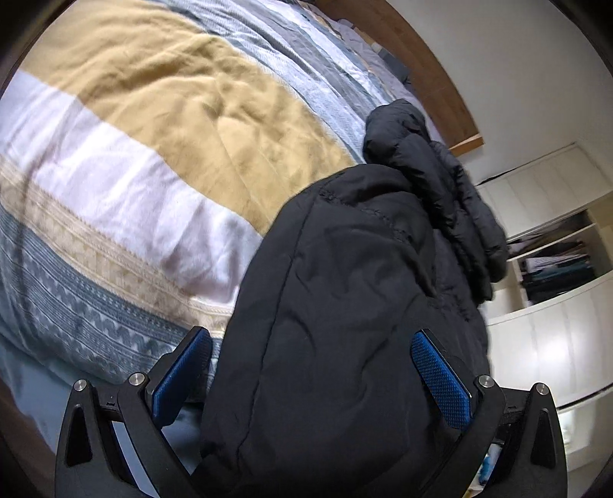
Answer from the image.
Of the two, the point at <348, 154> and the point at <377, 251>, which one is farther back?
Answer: It would be the point at <348, 154>.
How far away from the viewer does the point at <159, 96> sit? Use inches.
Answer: The point at <159, 96> sits about 4.2 in away.
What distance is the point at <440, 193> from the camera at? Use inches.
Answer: I'd estimate 10.3 in.
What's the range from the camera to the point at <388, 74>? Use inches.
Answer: It's roughly 44.9 in from the lens.
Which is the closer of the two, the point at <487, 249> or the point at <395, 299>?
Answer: Closer: the point at <395, 299>
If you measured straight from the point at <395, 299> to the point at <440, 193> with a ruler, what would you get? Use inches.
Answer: Close to 8.4 in.
